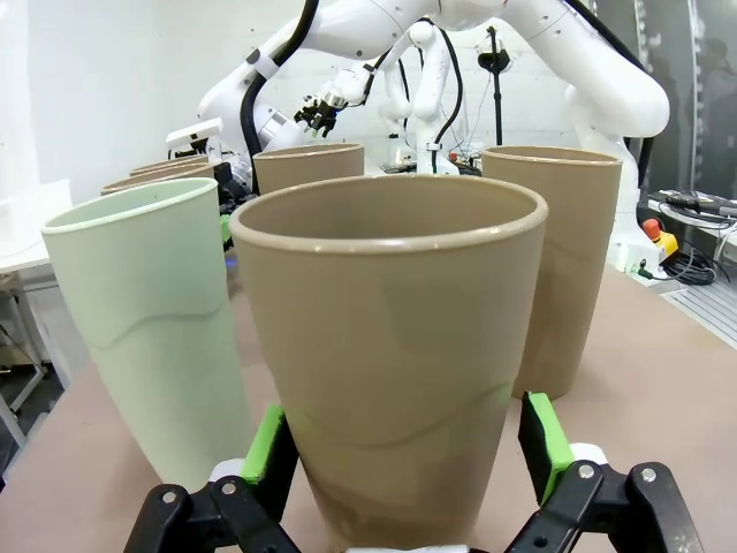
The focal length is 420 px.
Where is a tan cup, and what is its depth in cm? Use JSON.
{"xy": [392, 347], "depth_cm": 7.7}
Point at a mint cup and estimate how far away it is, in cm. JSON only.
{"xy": [144, 324], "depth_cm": 15.1}
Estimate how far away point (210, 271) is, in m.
0.171
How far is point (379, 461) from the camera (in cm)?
9.8
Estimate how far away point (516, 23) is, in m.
0.536
